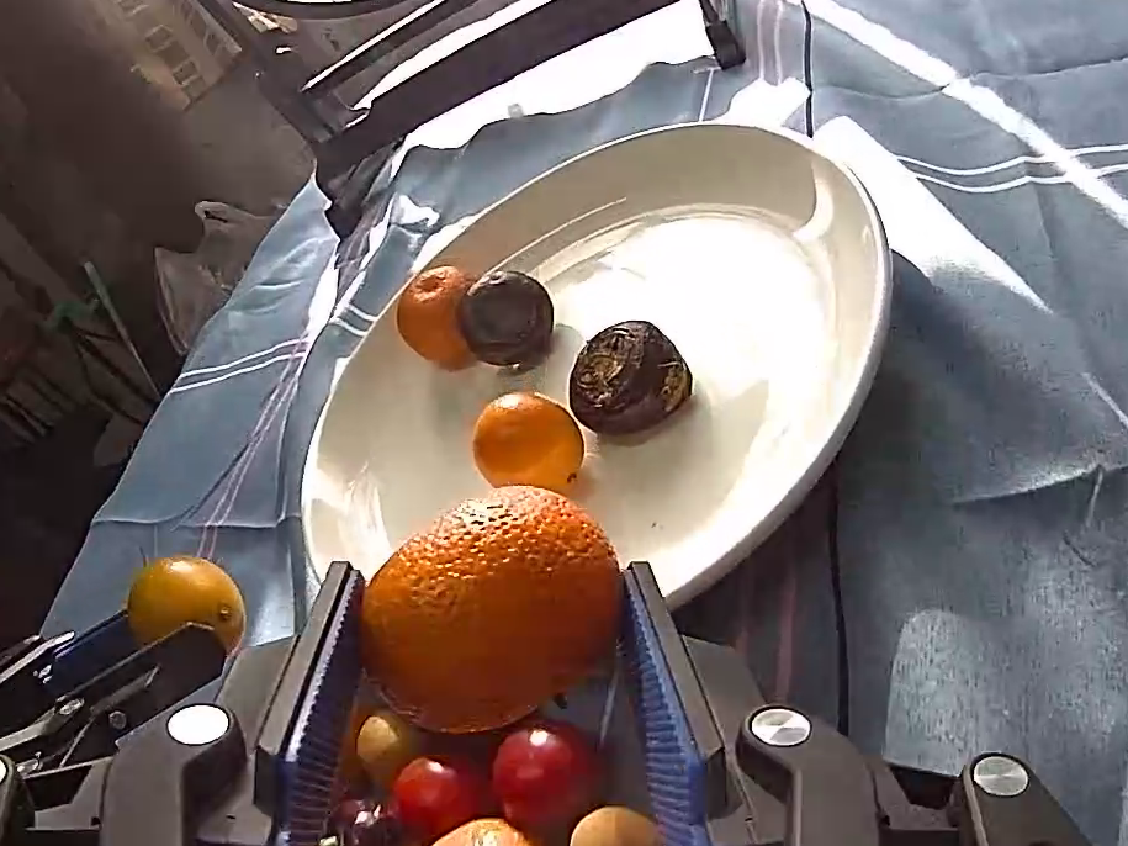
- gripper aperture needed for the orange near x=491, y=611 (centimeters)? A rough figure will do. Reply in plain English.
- That'd be about 4 centimeters.
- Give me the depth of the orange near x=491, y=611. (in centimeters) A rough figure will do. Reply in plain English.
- Estimated at 11 centimeters.
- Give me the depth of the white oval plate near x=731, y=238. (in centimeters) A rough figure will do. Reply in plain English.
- I'd estimate 30 centimeters.
